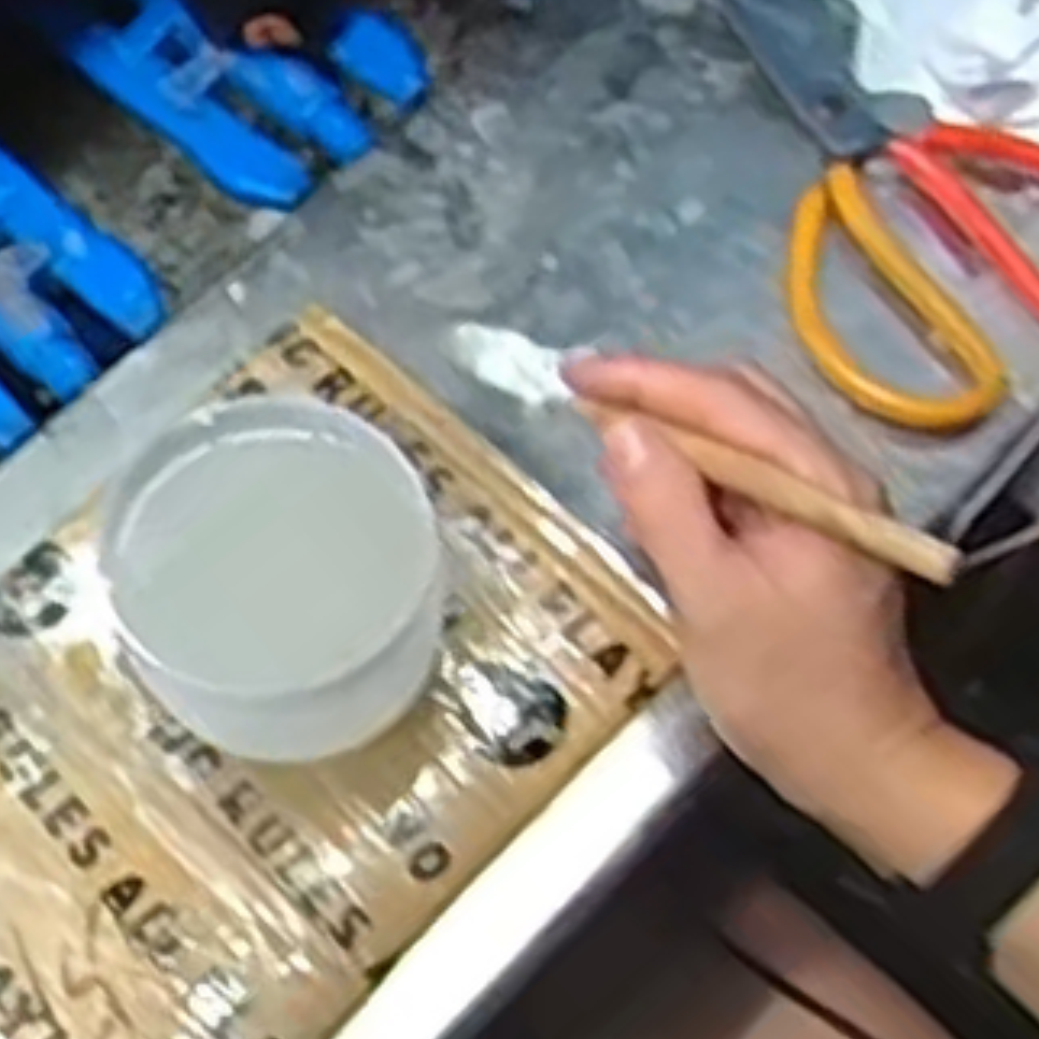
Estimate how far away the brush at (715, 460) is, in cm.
53.5
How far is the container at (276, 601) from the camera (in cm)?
54.7
